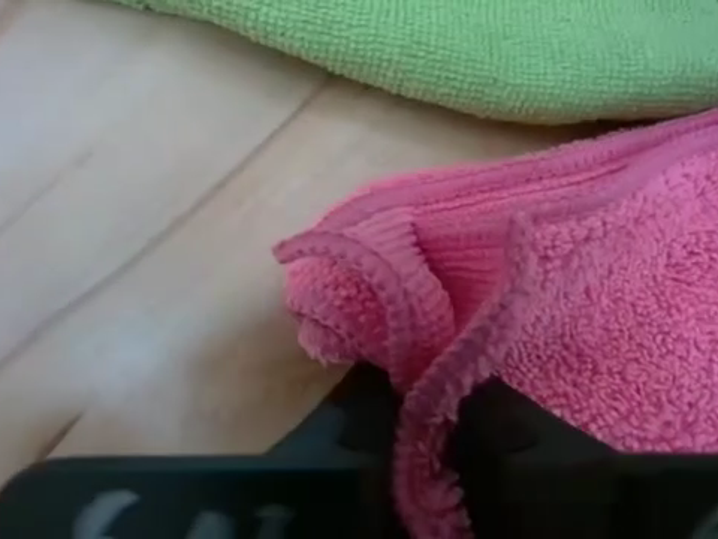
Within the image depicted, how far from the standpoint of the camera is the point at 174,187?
0.084 metres

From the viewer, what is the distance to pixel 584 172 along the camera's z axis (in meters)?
0.098

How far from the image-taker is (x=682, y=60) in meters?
0.101

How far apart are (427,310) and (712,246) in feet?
0.224

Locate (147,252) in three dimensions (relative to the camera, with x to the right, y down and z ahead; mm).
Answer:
(-36, -3, 81)

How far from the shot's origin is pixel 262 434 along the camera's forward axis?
82 mm

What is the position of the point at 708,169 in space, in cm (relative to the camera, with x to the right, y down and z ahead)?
(7.7, -2.2, 10.5)

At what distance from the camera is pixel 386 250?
8.8 centimetres

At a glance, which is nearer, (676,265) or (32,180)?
(32,180)

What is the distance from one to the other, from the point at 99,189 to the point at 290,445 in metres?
0.054

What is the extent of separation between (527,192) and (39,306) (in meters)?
0.088

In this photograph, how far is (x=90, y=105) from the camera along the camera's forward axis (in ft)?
0.270

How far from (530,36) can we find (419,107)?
0.026 metres

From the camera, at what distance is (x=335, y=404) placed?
0.072 meters

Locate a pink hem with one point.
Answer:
(440, 397)

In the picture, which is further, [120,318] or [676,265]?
[676,265]

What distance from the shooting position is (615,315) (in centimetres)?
9.8
